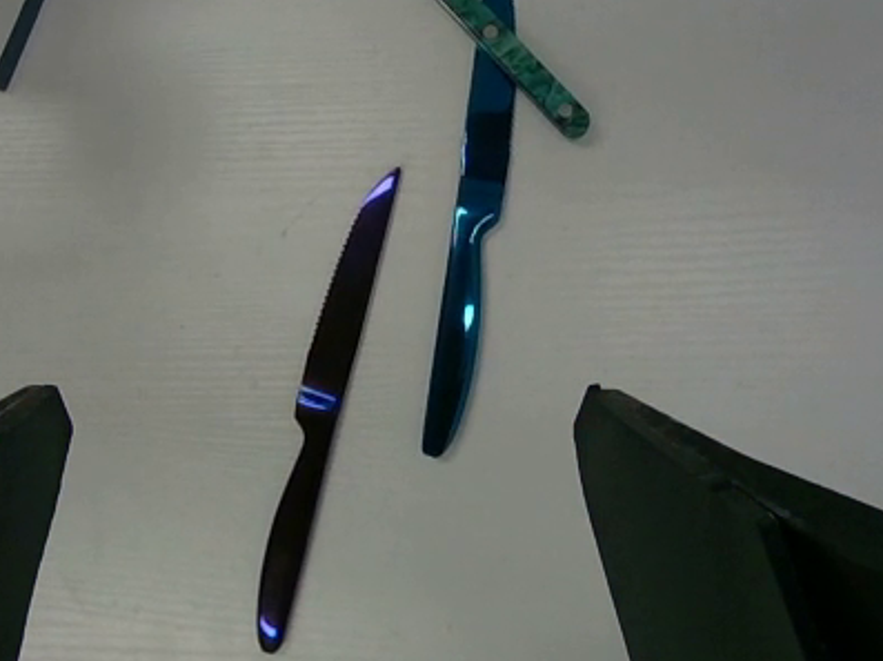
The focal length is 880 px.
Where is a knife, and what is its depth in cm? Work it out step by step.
Location: (350, 292)
Edges: (259, 641), (373, 188)
Size in the image = √((373 - 259)² + (641 - 188)²) = 467 px
True size ≈ 20.2 cm
Depth = focal length · true size / size in the image = 880 · 20.2 / 467 = 38.1 cm
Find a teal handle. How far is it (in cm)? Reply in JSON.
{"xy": [472, 14], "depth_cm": 36.7}
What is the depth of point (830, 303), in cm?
33.9
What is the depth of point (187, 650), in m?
0.39
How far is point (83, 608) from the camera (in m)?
0.40
